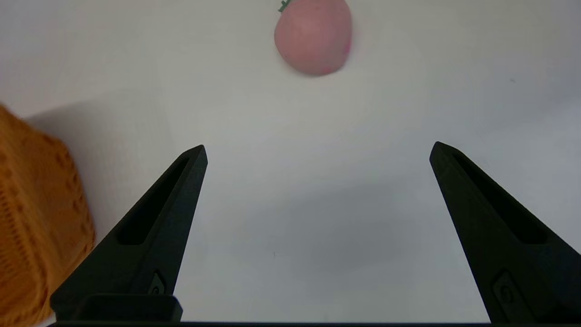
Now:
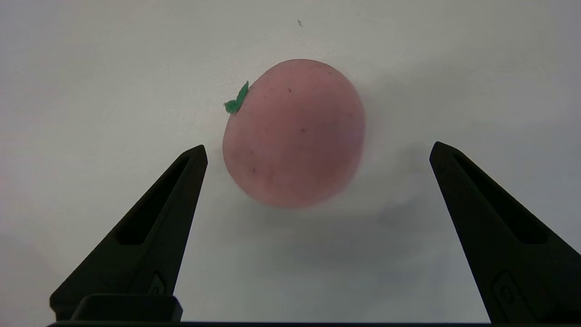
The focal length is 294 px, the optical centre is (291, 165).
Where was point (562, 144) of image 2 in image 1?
[476, 75]
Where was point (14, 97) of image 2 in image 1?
[149, 24]
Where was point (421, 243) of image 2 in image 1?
[382, 133]
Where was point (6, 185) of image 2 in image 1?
[133, 75]
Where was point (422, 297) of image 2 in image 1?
[382, 172]
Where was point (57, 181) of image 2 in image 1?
[161, 75]
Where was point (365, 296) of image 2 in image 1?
[343, 167]
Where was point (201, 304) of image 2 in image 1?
[235, 162]
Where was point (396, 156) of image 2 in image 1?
[368, 74]
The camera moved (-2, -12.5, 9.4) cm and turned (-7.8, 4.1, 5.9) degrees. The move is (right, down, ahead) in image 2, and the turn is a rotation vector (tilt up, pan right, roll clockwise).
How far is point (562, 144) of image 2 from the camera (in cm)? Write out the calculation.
Same point in image 1: (476, 75)
Lens distortion: small
Corrected for the turn = (476, 75) rotated by (7.8, -4.1, -5.9) degrees = (445, 16)
Disparity in y = 16 − 144 = -128 px
Pixels from centre = 16 − 165 = -149 px
Depth = (focal length × move down − pixels from centre × move ahead) ÷ disparity = (294 × (-12.5) − (-149) × 9.4) ÷ (-128) = (-3675 − (-1400.6)) ÷ (-128) = -2274.4 ÷ (-128) = 17.8 cm
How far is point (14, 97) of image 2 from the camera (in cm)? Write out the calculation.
Same point in image 1: (149, 24)
Lens distortion: small
Corrected for the turn = (149, 24) rotated by (7.8, -4.1, -5.9) degrees = (92, -17)
Disparity in y = -17 − 97 = -114 px
Pixels from centre = -17 − 165 = -182 px
Depth = (focal length × move down − pixels from centre × move ahead) ÷ disparity = (294 × (-12.5) − (-182) × 9.4) ÷ (-114) = (-3675 − (-1710.8)) ÷ (-114) = -1964.2 ÷ (-114) = 17.2 cm
